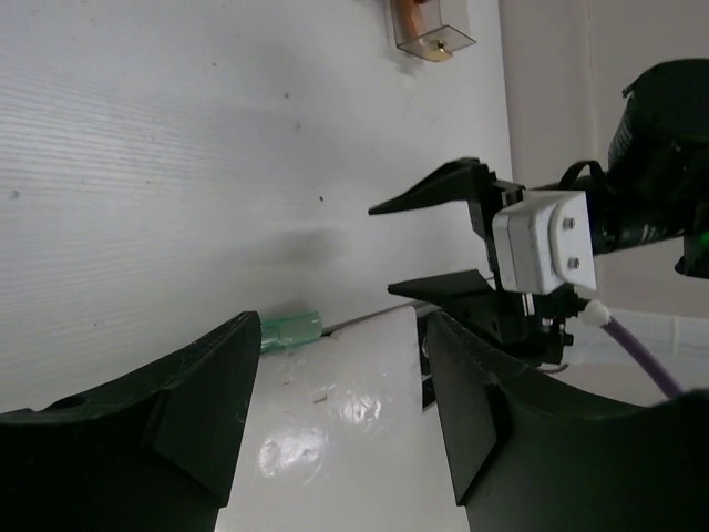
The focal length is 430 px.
### Would point (380, 225) be farther from the viewpoint than point (522, 258)?
Yes.

### Would point (638, 44) be farther from the viewpoint than point (89, 381)?
Yes.

### Can you tell how far point (481, 91) is from the camera? Report lengths in centimetres. Tell me briefly.
It's roughly 71.0 cm from the lens.

### For the log: distance between point (638, 44) and point (481, 91)? Report lengths in centimetres. Tell me briefly.
Straight line: 26.0 cm.

### is point (685, 18) further away than 100 cm from cam
No.

### distance from camera to point (559, 146)? Report lengths in centimetres. Tell me briefly.
76.9 cm from the camera.

### Could you work out the distance between point (89, 381) and point (559, 146)? Report lengths in centimetres. Tell me briefly.
approx 78.9 cm

